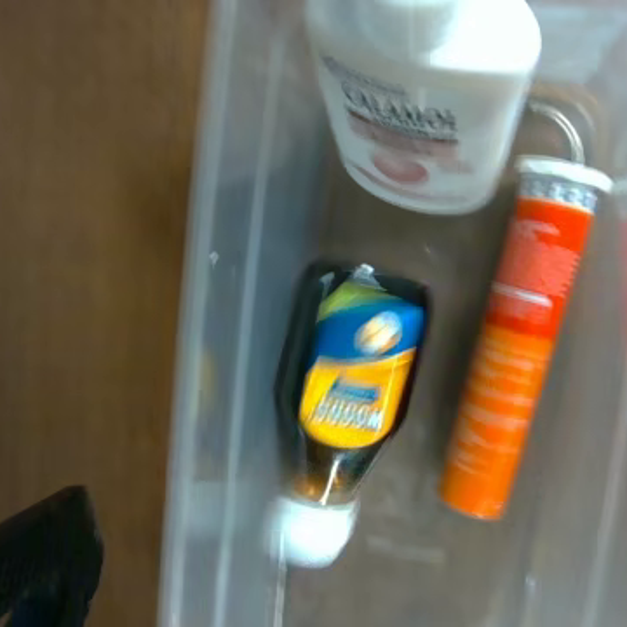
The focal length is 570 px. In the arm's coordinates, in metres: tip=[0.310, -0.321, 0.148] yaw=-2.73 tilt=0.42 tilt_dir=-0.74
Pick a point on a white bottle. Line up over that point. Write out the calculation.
White bottle: pixel (427, 61)
Spot straight below the gripper: (438, 367)
Gap right in the image ≈ 0.003 m
Gap up in the image ≈ 0.094 m
Image right, in the arm's axes = (cos(yaw), sin(yaw)) = (cos(-2.73), sin(-2.73)) = (-0.916, -0.400)
Image up, in the arm's axes = (-sin(yaw), cos(yaw)) = (0.400, -0.916)
Move = gap right × image right + gap up × image up = 0.003 × (-0.916, -0.400) + 0.094 × (0.400, -0.916) = (0.035, -0.087) m
New position = tip + move = (0.310, -0.321) + (0.035, -0.087) = (0.345, -0.408) m
Length of the move = √(0.035² + (-0.087)²) = 0.094 m
Lined up already (within 0.02 m)? 0.094 ≥ 0.02, so no
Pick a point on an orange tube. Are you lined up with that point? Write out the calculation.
Orange tube: pixel (561, 185)
Spot straight below the gripper: (438, 367)
Gap right in the image ≈ 0.045 m
Gap up in the image ≈ 0.072 m
Image right, in the arm's axes = (cos(yaw), sin(yaw)) = (cos(-2.73), sin(-2.73)) = (-0.916, -0.400)
Image up, in the arm's axes = (-sin(yaw), cos(yaw)) = (0.400, -0.916)
Move = gap right × image right + gap up × image up = 0.045 × (-0.916, -0.400) + 0.072 × (0.400, -0.916) = (-0.012, -0.084) m
New position = tip + move = (0.310, -0.321) + (-0.012, -0.084) = (0.298, -0.405) m
Length of the move = √((-0.012)² + (-0.084)²) = 0.085 m
Lined up (within 0.02 m)? 0.085 ≥ 0.02, so no
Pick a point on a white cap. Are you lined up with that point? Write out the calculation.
White cap: pixel (310, 525)
Spot straight below the gripper: (438, 367)
Gap right in the image ≈ -0.050 m
Gap up in the image ≈ -0.065 m
Image right, in the arm's axes = (cos(yaw), sin(yaw)) = (cos(-2.73), sin(-2.73)) = (-0.916, -0.400)
Image up, in the arm's axes = (-sin(yaw), cos(yaw)) = (0.400, -0.916)
Move = gap right × image right + gap up × image up = -0.050 × (-0.916, -0.400) + (-0.065) × (0.400, -0.916) = (0.020, 0.080) m
New position = tip + move = (0.310, -0.321) + (0.020, 0.080) = (0.330, -0.241) m
Length of the move = √(0.020² + 0.080²) = 0.082 m
Lined up (within 0.02 m)? 0.082 ≥ 0.02, so no
